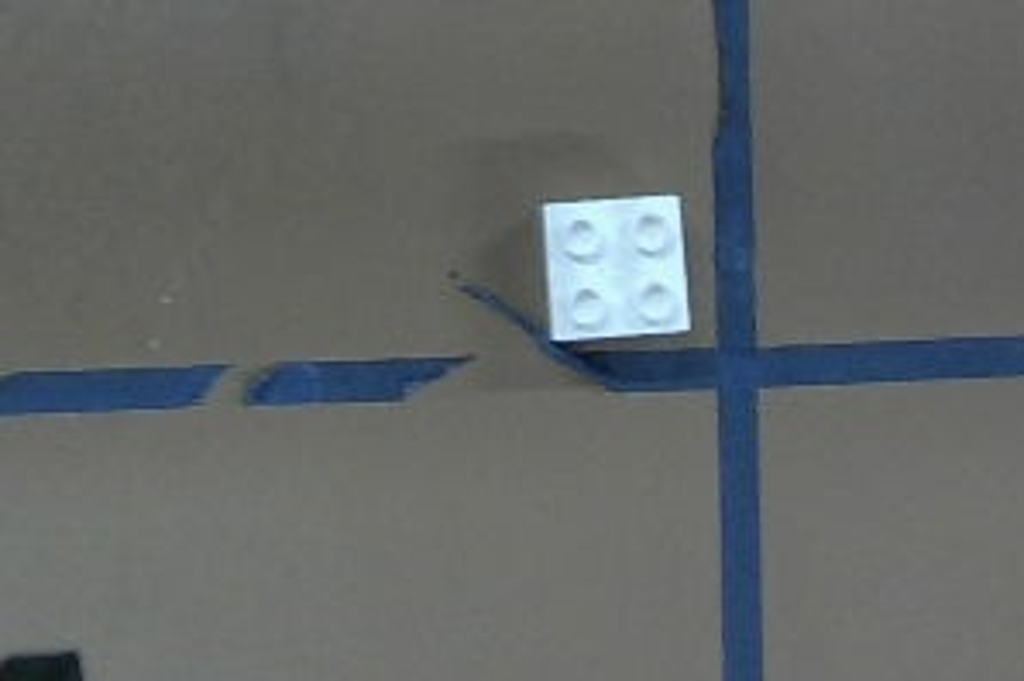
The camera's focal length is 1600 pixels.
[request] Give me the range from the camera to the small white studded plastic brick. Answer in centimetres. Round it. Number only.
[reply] 36
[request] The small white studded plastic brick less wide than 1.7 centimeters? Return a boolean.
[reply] False
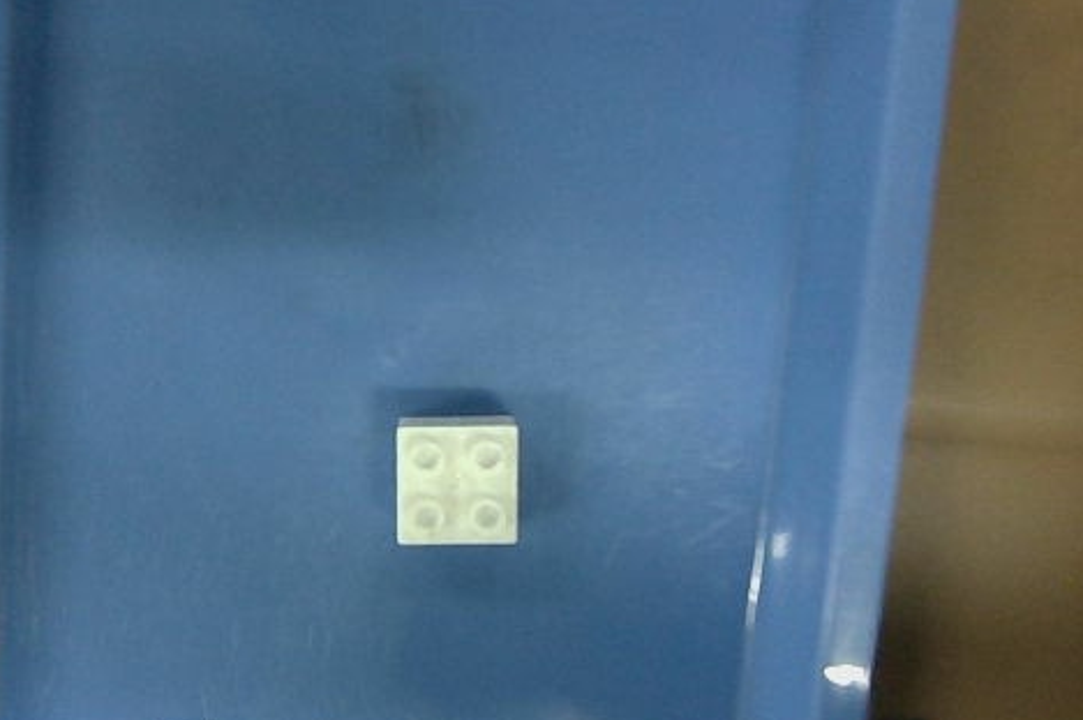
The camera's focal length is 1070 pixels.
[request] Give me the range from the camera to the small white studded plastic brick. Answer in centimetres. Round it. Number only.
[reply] 28
